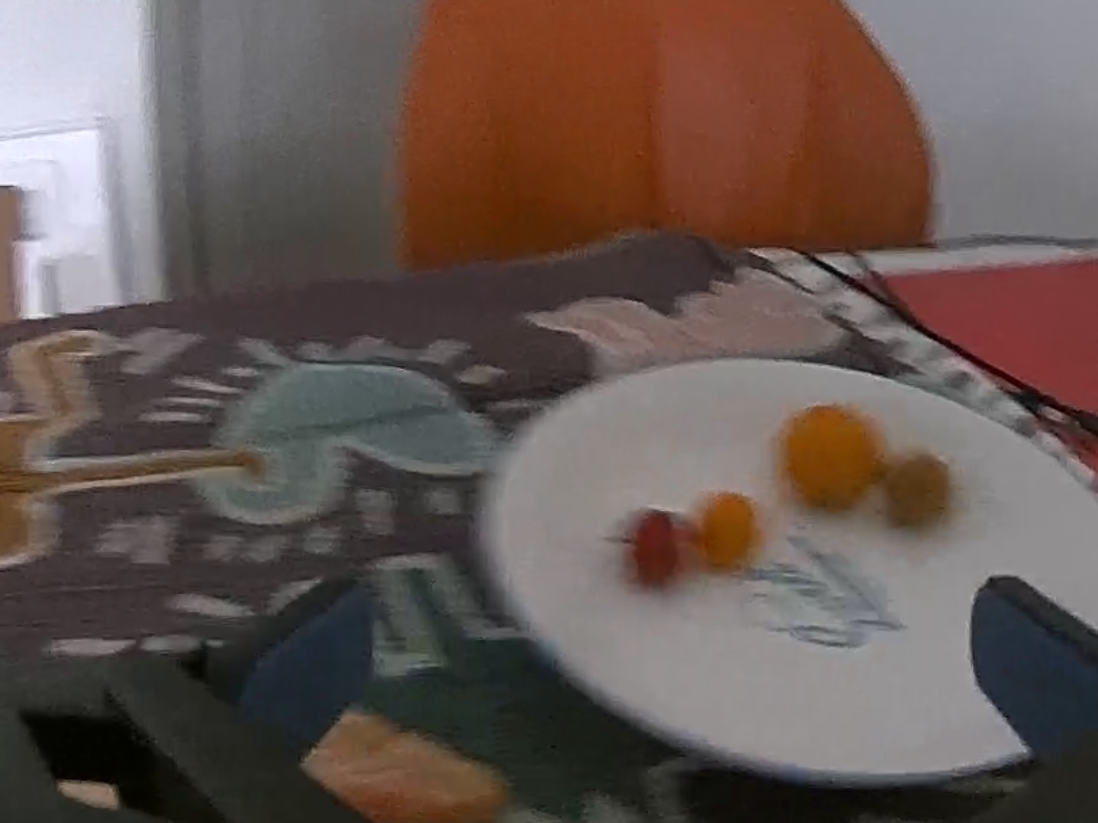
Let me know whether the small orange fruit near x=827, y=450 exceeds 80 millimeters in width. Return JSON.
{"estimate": false}
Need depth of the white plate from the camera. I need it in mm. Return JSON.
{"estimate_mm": 290}
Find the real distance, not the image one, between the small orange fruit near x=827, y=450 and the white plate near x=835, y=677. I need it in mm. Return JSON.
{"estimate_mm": 89}
